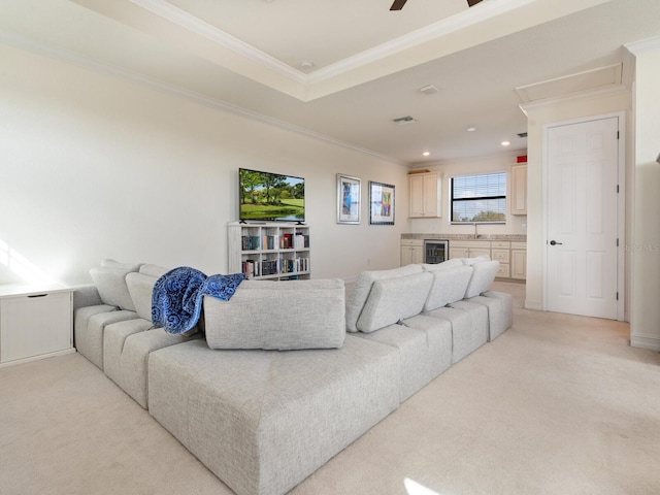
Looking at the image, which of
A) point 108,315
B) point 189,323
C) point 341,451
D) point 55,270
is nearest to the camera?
point 341,451

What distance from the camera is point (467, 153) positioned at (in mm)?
7492

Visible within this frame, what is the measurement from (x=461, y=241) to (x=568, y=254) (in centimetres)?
329

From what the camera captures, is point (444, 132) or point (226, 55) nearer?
point (226, 55)

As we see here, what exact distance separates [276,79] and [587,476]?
4.41 metres

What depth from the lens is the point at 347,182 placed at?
6766mm

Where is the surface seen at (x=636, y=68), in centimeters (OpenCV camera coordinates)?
(279, -163, 318)

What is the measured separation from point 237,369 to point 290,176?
4237mm

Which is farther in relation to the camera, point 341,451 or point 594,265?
point 594,265

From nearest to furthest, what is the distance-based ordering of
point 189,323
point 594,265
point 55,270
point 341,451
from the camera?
point 341,451 → point 189,323 → point 55,270 → point 594,265

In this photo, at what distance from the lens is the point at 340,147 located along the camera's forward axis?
21.9 ft

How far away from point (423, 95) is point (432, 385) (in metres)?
3.48

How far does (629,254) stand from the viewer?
155 inches

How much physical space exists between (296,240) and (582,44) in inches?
159

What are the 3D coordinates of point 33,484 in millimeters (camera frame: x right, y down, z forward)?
(-1236, 987, 1454)

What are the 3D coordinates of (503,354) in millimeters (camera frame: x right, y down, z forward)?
(1470, 903, 2949)

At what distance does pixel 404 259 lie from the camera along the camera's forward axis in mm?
8523

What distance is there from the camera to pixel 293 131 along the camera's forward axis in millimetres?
5711

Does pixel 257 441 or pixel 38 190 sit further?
pixel 38 190

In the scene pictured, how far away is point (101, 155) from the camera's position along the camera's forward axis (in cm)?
363

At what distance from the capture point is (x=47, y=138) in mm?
3279

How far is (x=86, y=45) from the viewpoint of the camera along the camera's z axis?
3.24 meters

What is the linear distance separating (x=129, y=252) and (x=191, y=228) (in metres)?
0.78
